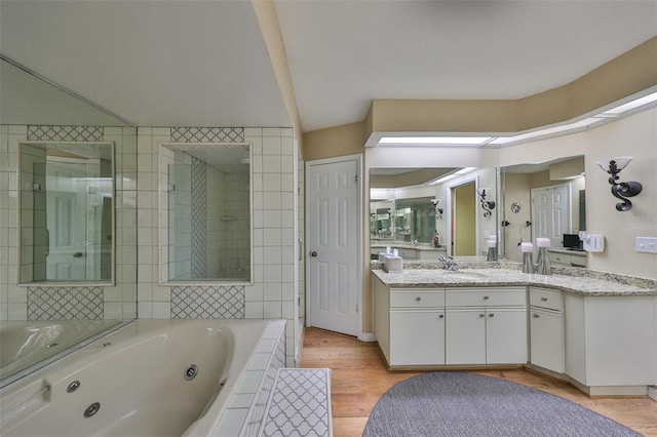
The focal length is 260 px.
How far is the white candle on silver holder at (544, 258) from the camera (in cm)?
245.1
